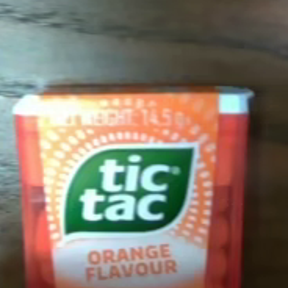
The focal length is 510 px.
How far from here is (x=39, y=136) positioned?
8.1 cm

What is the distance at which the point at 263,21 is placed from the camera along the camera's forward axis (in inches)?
3.68

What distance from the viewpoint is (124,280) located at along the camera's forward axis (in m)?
0.086

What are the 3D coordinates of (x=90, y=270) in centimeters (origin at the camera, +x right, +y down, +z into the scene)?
(-0.9, 2.1, 8.6)

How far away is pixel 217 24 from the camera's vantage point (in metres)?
0.094

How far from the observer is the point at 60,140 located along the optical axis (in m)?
0.081

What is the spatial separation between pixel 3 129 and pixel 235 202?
4.6 cm

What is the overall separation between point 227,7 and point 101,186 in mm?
41

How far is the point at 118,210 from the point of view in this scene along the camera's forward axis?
0.083 m

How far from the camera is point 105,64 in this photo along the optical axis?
0.095 m

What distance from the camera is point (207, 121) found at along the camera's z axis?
0.267 ft

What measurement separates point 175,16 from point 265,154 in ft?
0.102

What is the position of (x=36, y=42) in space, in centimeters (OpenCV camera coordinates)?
(-2.0, -1.9, 9.4)
